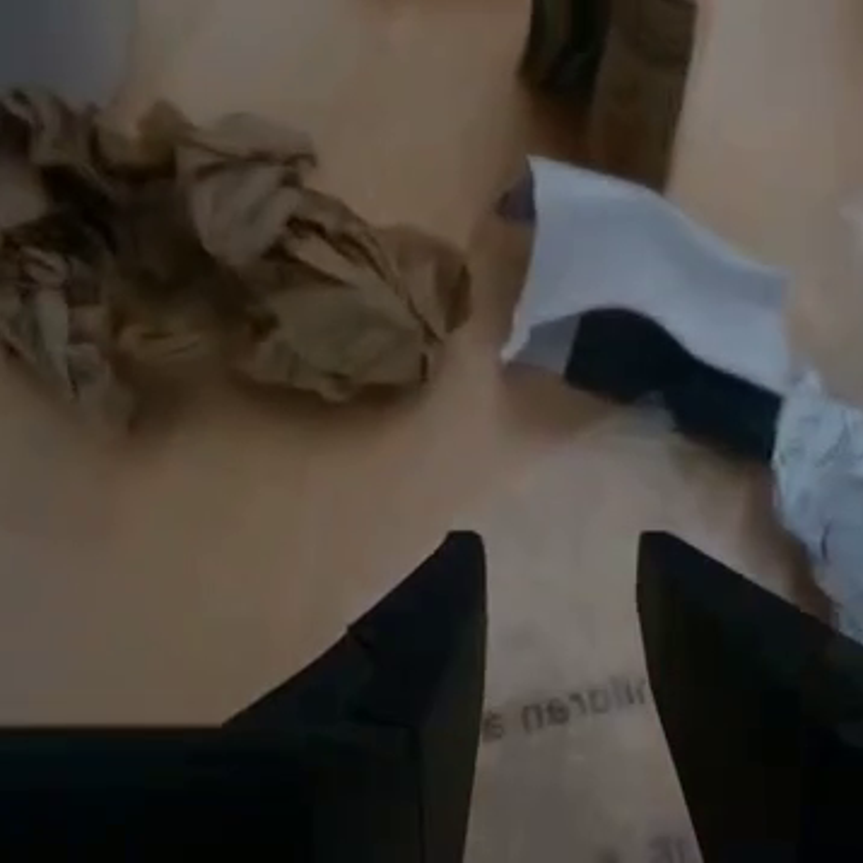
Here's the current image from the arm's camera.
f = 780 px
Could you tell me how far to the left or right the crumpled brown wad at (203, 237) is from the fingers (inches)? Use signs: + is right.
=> -2.5
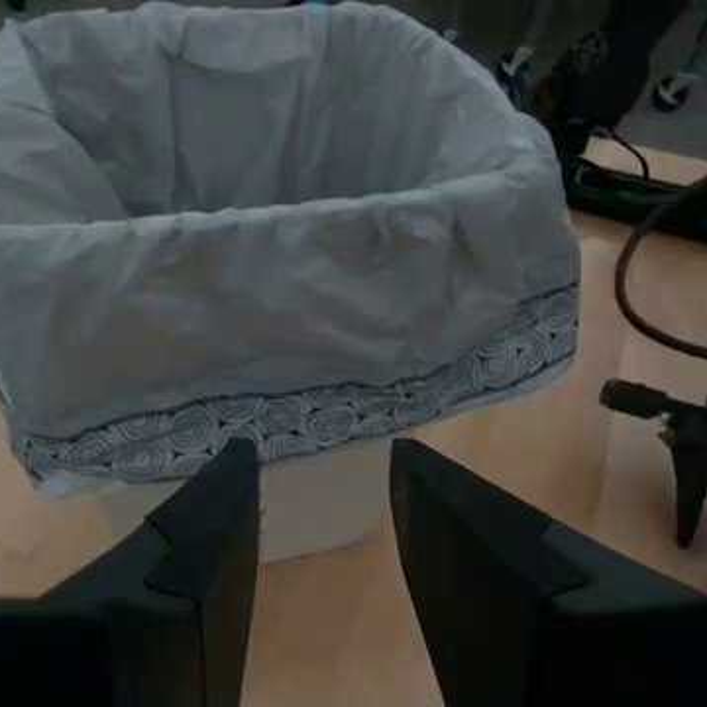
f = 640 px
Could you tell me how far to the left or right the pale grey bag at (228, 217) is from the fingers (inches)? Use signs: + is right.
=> -1.0
